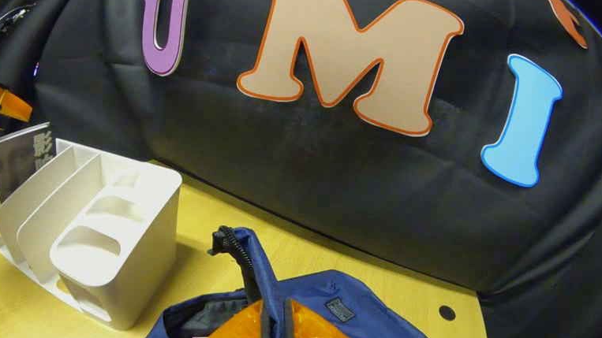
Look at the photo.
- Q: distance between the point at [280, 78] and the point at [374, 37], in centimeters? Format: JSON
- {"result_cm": 18.1}
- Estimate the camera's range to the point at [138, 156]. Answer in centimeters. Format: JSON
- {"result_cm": 68.0}
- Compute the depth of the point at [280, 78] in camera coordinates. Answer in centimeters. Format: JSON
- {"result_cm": 41.7}
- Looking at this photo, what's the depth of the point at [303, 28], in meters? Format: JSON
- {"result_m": 0.356}
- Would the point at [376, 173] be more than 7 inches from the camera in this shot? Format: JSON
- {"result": true}
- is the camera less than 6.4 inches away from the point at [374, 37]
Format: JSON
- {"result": false}
